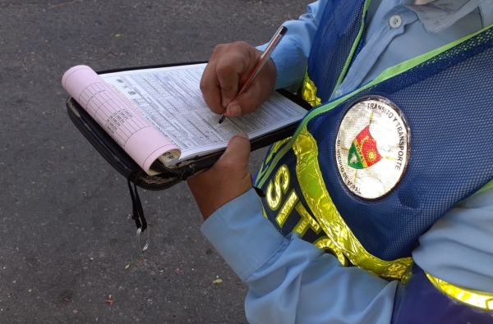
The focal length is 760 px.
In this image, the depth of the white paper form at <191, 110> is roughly 39.1 inches.
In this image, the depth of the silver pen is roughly 39.1 inches.
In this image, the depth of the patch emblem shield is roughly 33.2 inches.
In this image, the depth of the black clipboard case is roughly 33.9 inches.
